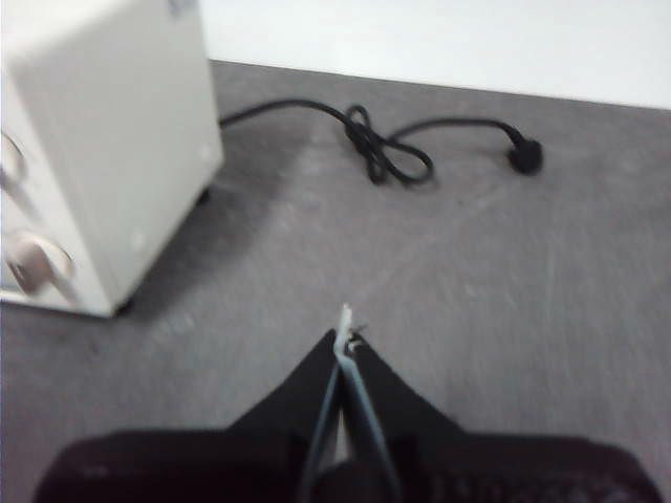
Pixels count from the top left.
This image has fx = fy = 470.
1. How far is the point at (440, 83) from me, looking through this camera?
26.8 in
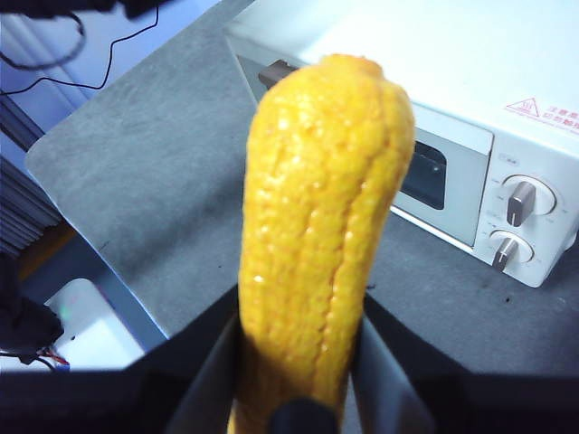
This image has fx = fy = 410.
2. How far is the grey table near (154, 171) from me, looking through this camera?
25.0 in
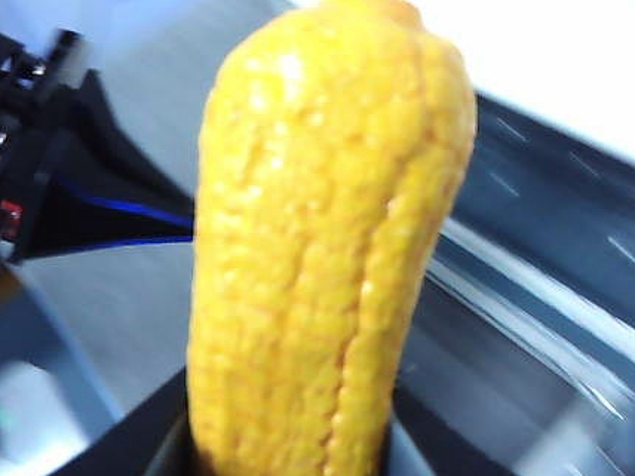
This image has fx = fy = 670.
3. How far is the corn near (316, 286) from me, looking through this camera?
3.4 in
